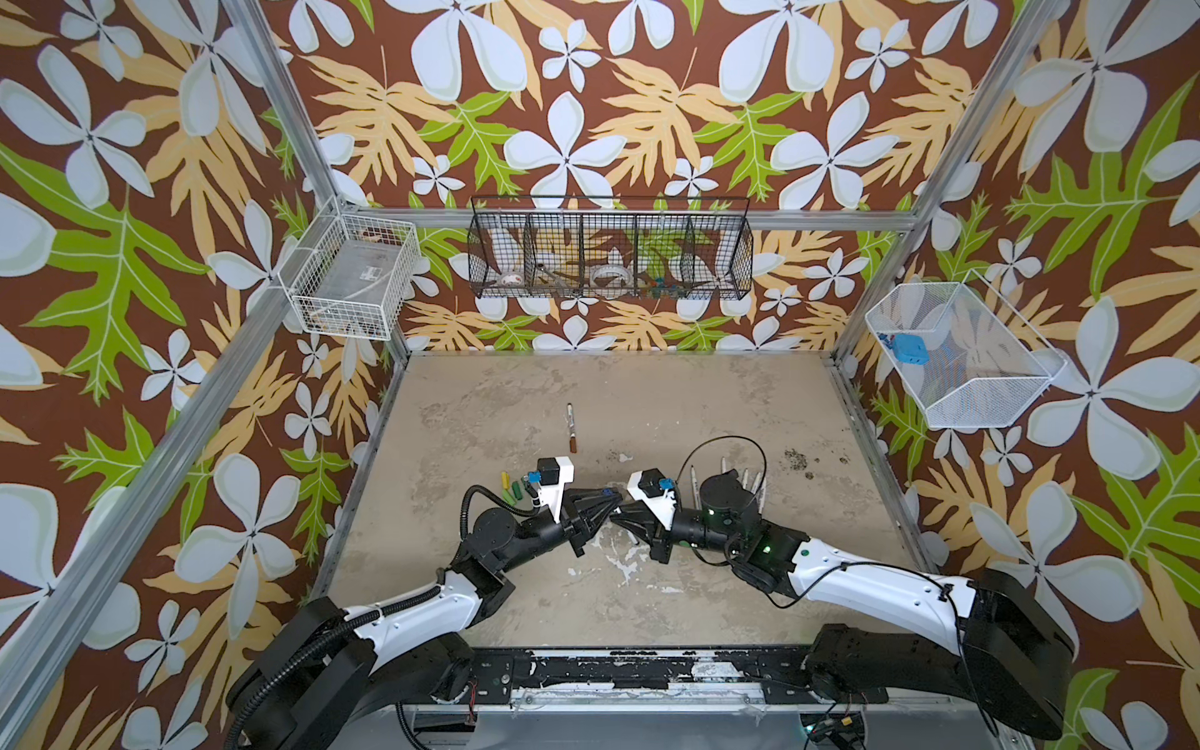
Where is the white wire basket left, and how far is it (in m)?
(352, 277), 0.869 m
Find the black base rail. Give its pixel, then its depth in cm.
(719, 676), 76.6 cm
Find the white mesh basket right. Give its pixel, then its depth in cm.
(985, 367), 78.7 cm
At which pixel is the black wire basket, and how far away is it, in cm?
(583, 246), 98.3 cm
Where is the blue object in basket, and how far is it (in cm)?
(909, 348), 87.3 cm
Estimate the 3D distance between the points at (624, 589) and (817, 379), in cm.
74.6
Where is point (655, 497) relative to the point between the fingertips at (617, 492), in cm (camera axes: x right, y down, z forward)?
5.0, -1.0, -7.9
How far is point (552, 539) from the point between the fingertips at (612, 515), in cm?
11.5
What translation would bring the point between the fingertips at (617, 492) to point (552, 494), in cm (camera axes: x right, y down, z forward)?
-9.5, -1.1, -6.3
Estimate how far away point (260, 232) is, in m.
0.749
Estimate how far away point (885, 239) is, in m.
1.006
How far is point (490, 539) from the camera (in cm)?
59.4
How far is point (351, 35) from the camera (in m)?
0.721
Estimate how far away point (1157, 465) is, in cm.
54.0
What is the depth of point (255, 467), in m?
0.727
